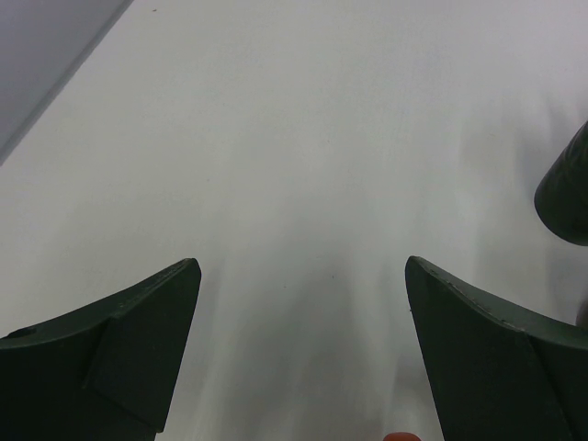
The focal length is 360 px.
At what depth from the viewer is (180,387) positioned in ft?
0.570

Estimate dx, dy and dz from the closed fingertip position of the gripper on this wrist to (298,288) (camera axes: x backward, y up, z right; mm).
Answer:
(-47, -17, -1)

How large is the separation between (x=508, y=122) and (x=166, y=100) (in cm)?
24.4

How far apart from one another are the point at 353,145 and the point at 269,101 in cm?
7.0

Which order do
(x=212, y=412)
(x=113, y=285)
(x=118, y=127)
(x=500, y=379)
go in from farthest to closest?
(x=118, y=127) > (x=113, y=285) > (x=212, y=412) > (x=500, y=379)

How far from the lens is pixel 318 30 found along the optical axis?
0.294 m

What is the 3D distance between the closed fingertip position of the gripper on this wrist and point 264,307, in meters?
0.054

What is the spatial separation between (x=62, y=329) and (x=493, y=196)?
9.08 inches

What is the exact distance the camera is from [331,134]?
245 mm

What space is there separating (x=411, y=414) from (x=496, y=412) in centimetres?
10.2

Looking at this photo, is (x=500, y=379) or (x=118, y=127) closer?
(x=500, y=379)

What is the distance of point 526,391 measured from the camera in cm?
6.9

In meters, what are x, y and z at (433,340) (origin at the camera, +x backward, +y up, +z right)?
(-0.119, -0.040, 0.045)

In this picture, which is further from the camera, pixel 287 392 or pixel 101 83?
pixel 101 83

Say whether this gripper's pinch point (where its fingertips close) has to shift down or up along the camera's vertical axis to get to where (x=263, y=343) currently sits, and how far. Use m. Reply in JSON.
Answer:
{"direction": "down", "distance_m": 0.043}

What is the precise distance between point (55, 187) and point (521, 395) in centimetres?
25.7

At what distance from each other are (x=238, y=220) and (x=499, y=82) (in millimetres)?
222

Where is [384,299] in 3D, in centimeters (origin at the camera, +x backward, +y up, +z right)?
(-19.4, -4.2, 4.6)

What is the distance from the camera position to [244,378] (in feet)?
0.577

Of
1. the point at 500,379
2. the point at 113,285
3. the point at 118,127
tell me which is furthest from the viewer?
the point at 118,127

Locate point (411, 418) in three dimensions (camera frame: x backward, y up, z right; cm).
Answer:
(-16.8, -9.3, 5.3)

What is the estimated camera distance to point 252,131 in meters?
0.245

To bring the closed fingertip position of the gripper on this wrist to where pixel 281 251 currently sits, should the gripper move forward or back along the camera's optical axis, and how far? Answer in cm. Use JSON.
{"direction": "forward", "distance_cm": 5.7}

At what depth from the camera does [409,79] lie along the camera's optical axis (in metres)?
0.269

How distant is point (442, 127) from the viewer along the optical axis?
248 millimetres

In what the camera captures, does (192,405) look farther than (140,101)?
No

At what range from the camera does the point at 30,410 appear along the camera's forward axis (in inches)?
2.43
